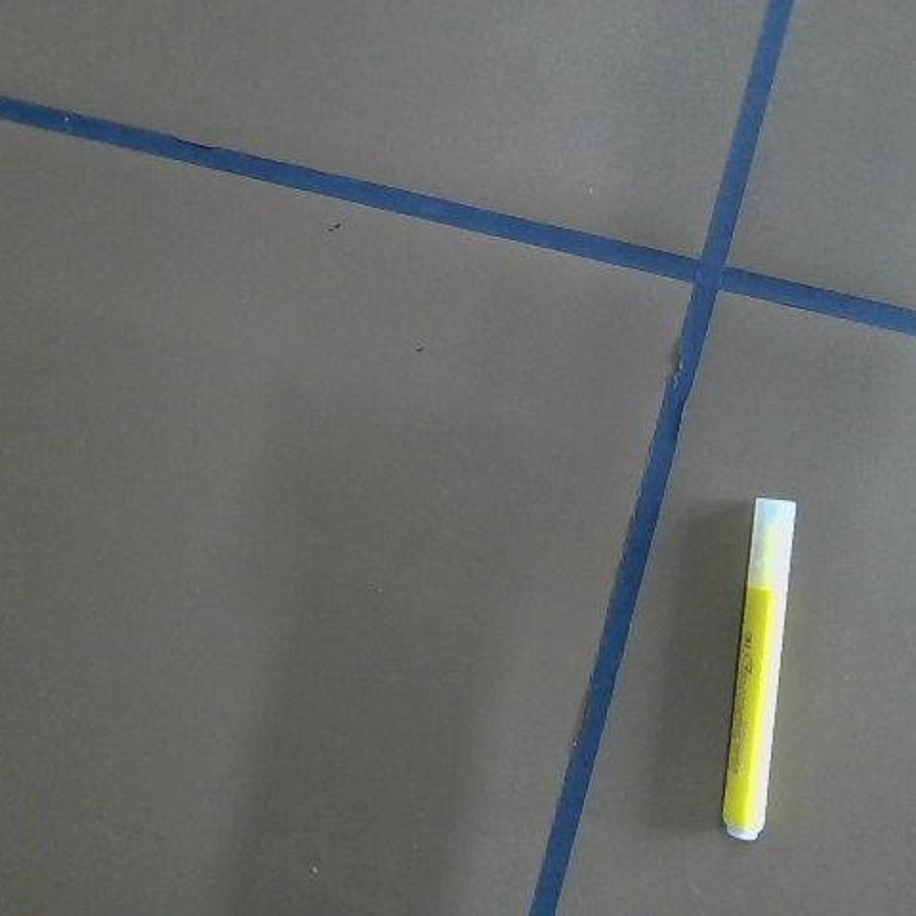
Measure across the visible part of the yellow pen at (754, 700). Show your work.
Real span ≈ 13.3 cm
Opposite edges: (741, 838), (775, 500)
Span in the image = √((775 − 741)² + (838 − 500)²) = 340 px
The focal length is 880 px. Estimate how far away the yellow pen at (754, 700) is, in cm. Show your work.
Distance = focal length × real span / span in the image = 880 × 13.3 / 340 = 34.4 cm
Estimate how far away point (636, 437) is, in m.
0.368
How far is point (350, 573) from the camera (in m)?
0.373
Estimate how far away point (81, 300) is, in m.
0.388
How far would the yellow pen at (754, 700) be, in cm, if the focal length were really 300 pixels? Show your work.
Distance = focal length × real span / span in the image = 300 × 13.3 / 340 = 11.7 cm
